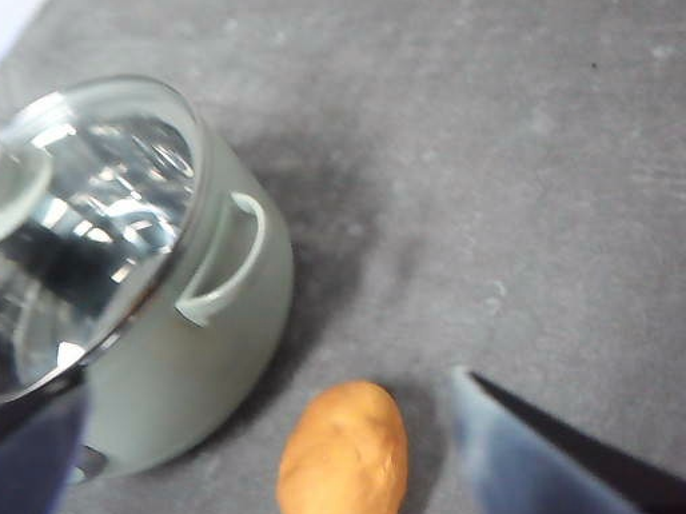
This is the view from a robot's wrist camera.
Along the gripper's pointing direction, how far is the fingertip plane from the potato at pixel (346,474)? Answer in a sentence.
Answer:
To be level with the potato at pixel (346,474), the gripper must still advance 11.9cm.
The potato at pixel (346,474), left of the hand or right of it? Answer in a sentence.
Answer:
Aligning the TCP with the potato at pixel (346,474) requires a shift to the right.
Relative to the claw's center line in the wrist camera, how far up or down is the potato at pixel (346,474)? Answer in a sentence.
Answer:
In the end effector frame, the vertical misalignment between the approach axis and the potato at pixel (346,474) is 12.9cm down.
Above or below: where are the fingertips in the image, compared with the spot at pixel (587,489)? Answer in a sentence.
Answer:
The fingertips appear above the spot at pixel (587,489) in the image.
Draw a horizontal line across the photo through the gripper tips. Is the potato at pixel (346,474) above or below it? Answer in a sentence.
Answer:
In the photo, the potato at pixel (346,474) is below the gripper tips.
